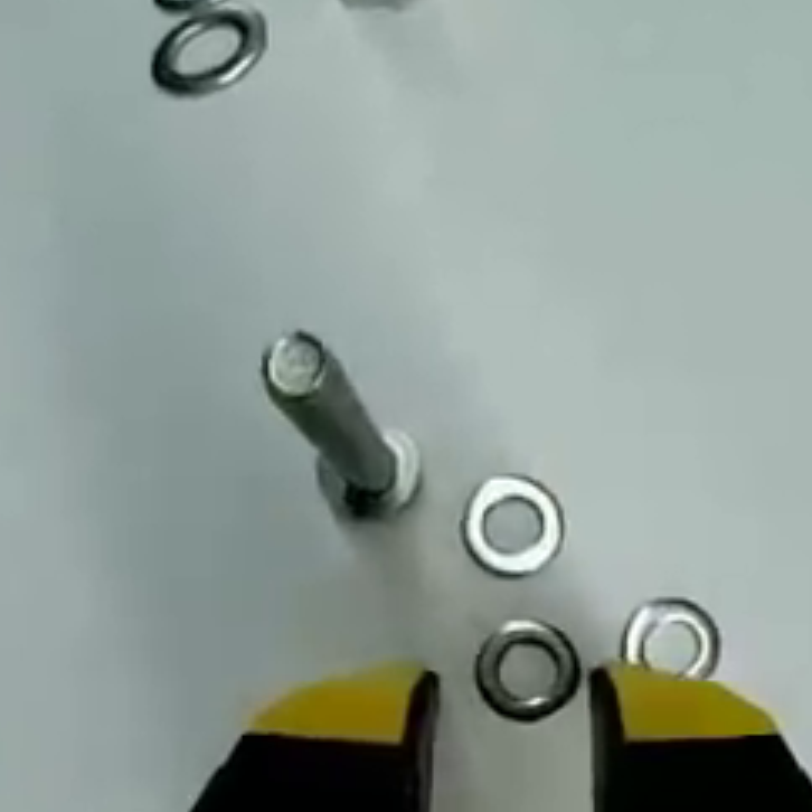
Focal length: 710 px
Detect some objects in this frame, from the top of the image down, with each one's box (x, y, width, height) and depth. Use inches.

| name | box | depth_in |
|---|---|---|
| metal washer | [151, 7, 117, 90] | 7.2 |
| silver metal bolt | [262, 332, 157, 185] | 4.3 |
| metal washer | [463, 476, 101, 101] | 5.3 |
| metal washer | [621, 597, 100, 81] | 4.9 |
| metal washer | [473, 617, 107, 104] | 4.9 |

